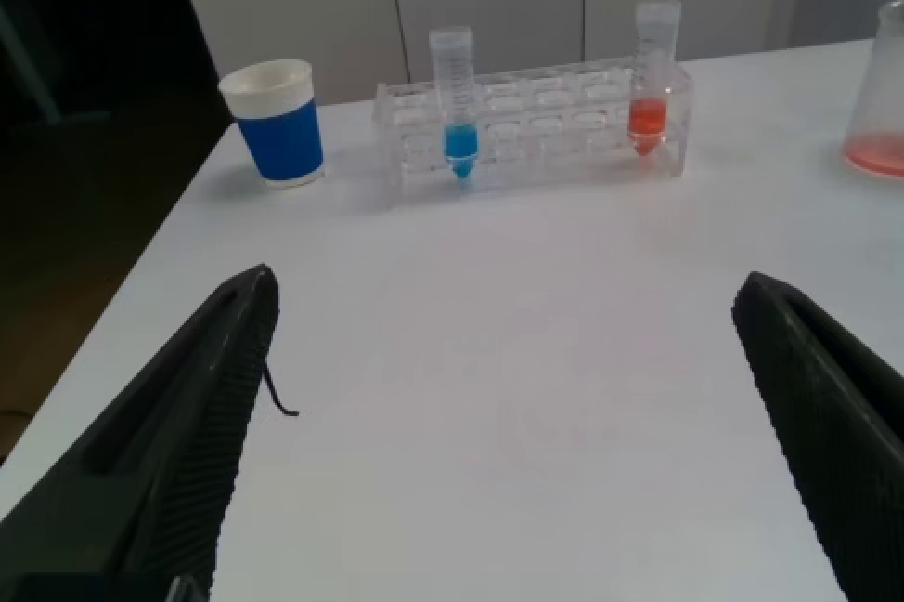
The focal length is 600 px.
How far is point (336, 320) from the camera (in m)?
0.39
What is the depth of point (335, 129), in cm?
62.1
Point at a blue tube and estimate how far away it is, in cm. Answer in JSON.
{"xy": [459, 99], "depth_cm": 44.6}
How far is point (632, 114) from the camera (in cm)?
45.6
